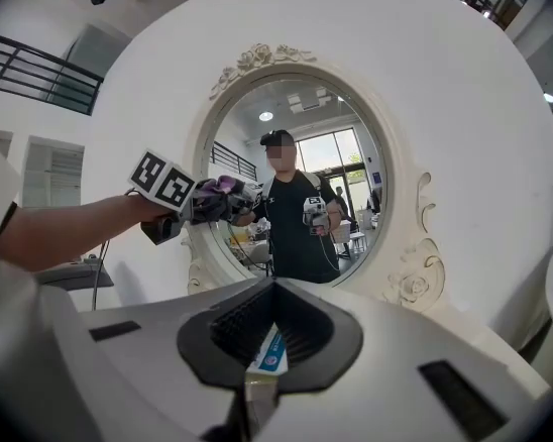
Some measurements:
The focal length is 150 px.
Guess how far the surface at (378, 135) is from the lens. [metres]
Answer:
0.248 meters.
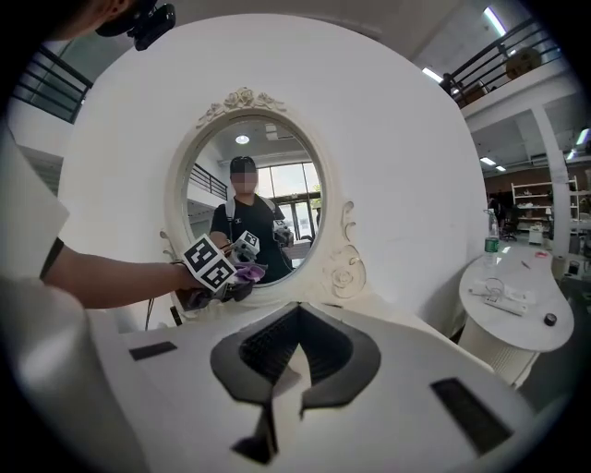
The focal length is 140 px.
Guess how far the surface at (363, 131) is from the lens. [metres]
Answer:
0.391 meters.
